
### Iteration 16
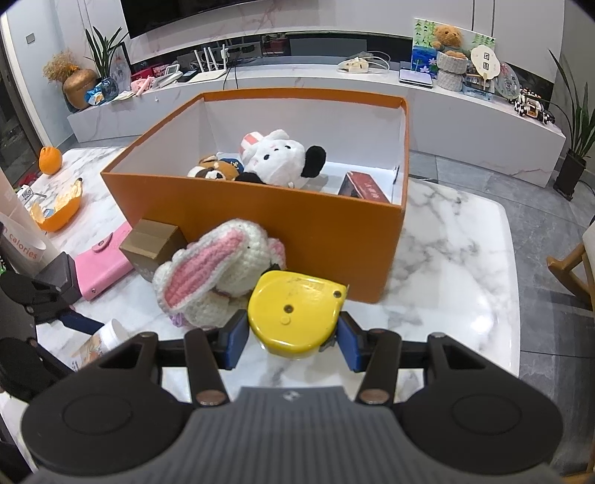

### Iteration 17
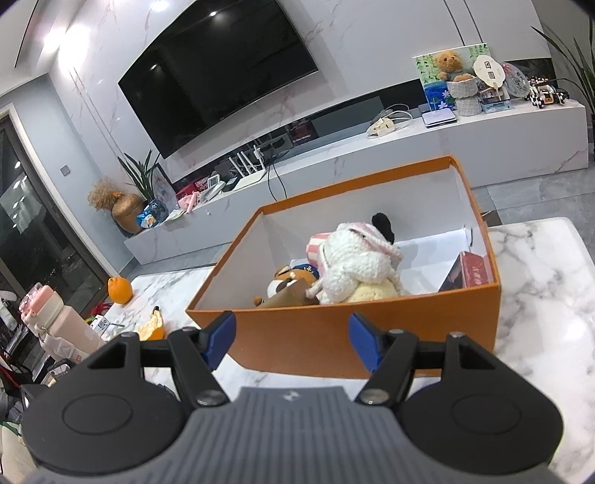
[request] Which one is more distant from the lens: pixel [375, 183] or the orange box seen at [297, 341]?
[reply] pixel [375, 183]
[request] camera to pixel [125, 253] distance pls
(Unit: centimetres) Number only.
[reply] 247.7
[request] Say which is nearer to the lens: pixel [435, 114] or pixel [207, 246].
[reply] pixel [435, 114]
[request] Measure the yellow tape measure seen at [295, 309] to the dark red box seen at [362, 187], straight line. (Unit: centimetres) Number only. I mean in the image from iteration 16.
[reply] 12.1
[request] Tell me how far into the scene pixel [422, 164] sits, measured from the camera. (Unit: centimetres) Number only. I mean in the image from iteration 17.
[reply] 30.2
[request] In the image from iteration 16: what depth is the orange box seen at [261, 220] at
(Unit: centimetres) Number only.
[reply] 20.5
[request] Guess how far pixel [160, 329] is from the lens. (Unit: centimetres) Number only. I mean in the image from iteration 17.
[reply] 47.2
